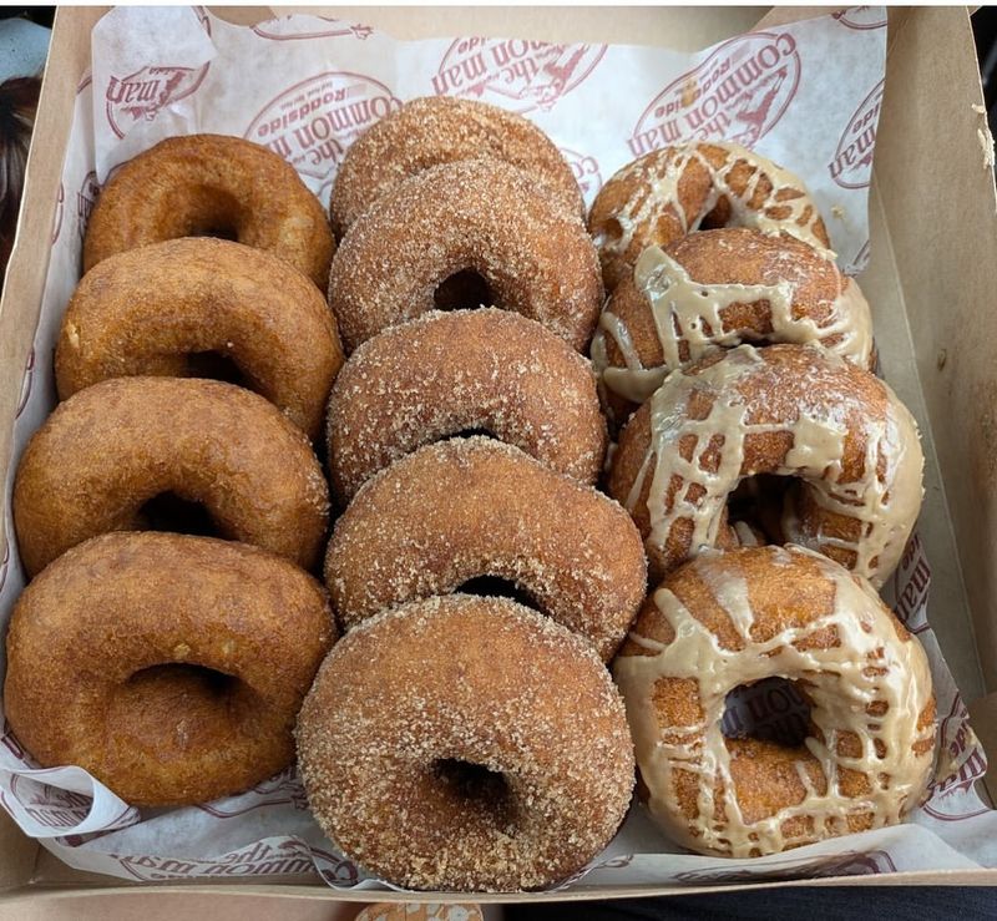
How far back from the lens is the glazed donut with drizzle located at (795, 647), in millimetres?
About 406 millimetres from the camera.
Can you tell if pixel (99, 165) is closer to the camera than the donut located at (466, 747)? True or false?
False
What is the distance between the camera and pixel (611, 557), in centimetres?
Maybe 40.4 centimetres.
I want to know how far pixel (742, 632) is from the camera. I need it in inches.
That's 16.0 inches.
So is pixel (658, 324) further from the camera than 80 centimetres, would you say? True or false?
False
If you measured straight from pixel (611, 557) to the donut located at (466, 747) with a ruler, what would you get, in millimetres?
Roughly 65 millimetres in a straight line.
